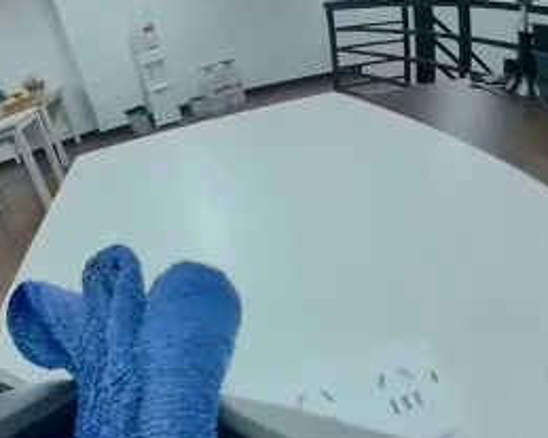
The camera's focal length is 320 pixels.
Report the depth value at pixel (34, 140). I need it in metres.
2.794 metres
Q: distance between the strip at pixel (381, 381) and pixel (214, 259)? I need it in metres.
0.159 metres
How far away does the strip at pixel (381, 381) sit from the point where this was shot? I need it in metres.
0.180 metres
